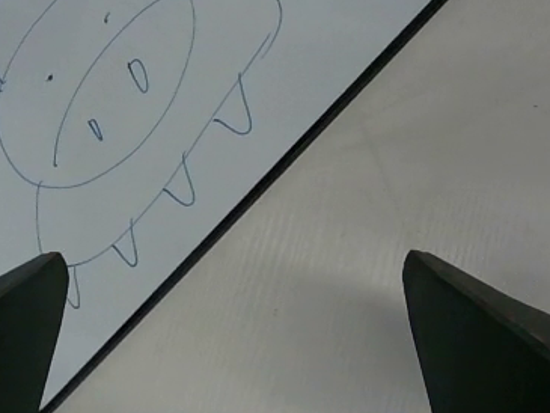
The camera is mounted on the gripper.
<question>Say how far the whiteboard located at x=207, y=23 is from pixel x=409, y=235. Report lengths in inches.</question>
<answer>7.7 inches</answer>
<question>what is distance of pixel x=540, y=88 to the camera
Report lengths in inches.</question>
<answer>12.4 inches</answer>
<question>Need depth of pixel x=207, y=17 from the camera. Report lengths in inches.</question>
<answer>15.6 inches</answer>
